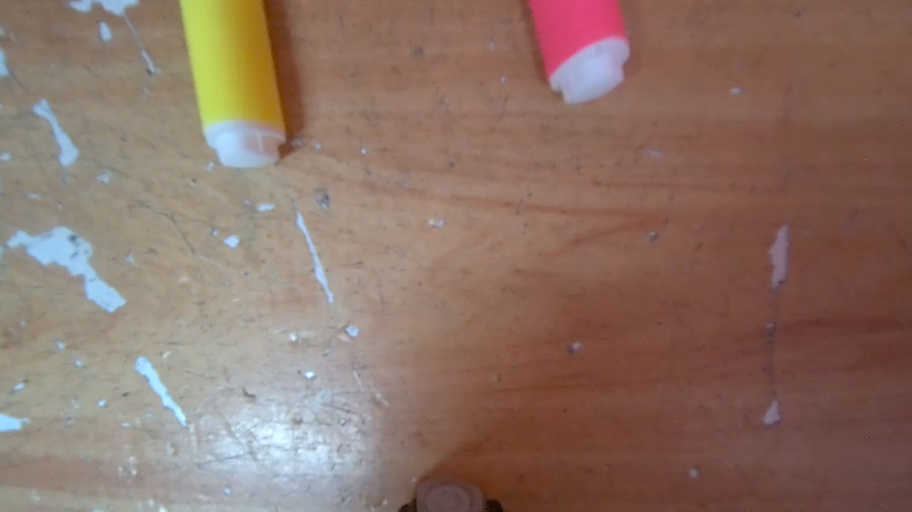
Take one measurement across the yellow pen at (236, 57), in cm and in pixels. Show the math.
Actual span ≈ 1.6 cm
Endpoints: (191, 66), (272, 51)
Span in pixels = √((272 − 191)² + (66 − 51)²) = 82 px
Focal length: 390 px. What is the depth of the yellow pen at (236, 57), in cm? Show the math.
Depth = focal length × actual span / span in pixels = 390 × 1.6 / 82 = 7.6 cm
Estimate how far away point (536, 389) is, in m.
0.093
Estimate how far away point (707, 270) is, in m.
0.087
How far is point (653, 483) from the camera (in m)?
0.093
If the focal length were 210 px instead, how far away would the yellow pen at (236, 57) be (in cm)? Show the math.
Depth = focal length × actual span / span in pixels = 210 × 1.6 / 82 = 4.1 cm
